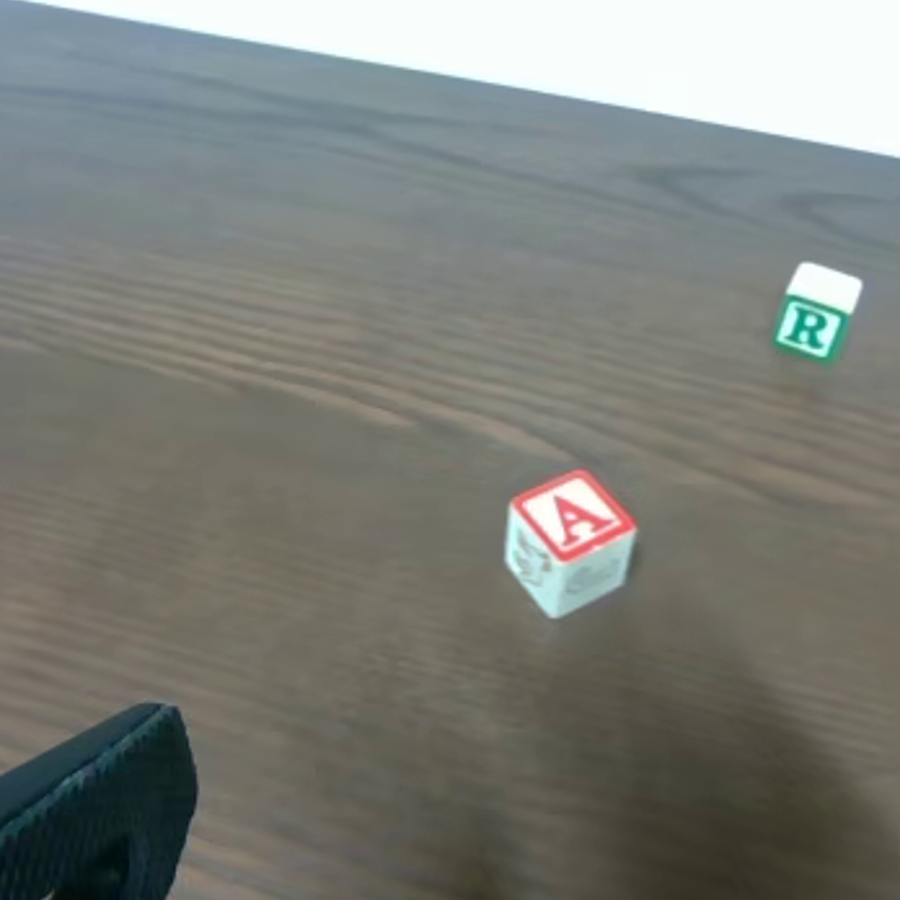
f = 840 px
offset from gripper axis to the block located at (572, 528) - 0.1cm to the right and 6.4cm down
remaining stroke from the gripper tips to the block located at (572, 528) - 15.4cm
